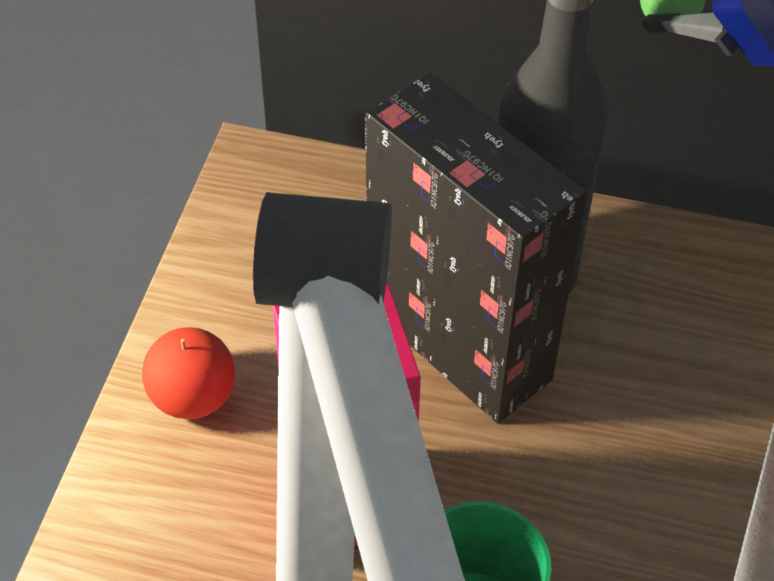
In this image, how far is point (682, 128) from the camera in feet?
4.156

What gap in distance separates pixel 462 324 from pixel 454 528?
0.518 feet

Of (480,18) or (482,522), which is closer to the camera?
(482,522)

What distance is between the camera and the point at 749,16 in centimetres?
80.9

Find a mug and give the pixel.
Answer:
[497, 543]

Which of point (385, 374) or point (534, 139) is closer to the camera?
point (385, 374)

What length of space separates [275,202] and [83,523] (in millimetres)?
439

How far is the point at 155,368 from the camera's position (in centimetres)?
99.0

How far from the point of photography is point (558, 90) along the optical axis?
3.046 feet

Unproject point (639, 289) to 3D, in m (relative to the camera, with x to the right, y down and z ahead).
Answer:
(0.202, -0.001, 1.106)

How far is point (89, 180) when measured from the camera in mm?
2362

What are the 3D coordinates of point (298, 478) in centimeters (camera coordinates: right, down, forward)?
(-4.3, 9.2, 67.9)

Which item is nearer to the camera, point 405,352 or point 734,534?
point 405,352

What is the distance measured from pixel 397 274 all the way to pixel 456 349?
0.070 metres

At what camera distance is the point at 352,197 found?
3.820ft

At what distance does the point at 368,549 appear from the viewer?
0.586 metres

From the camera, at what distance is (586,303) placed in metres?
1.097

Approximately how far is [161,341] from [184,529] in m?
0.136
